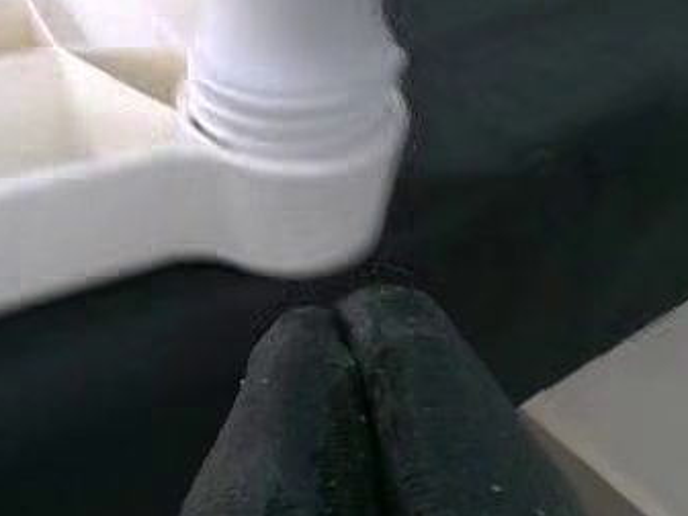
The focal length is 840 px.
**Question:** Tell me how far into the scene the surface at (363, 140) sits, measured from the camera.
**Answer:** 18.5 centimeters

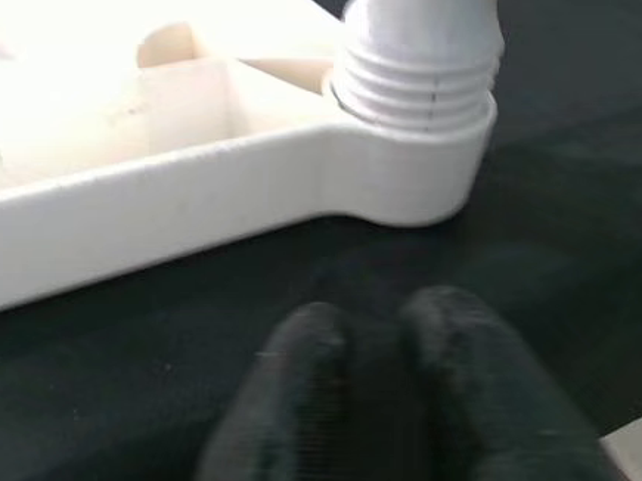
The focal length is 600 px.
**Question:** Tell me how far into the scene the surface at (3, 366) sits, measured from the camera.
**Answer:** 14.0 centimeters

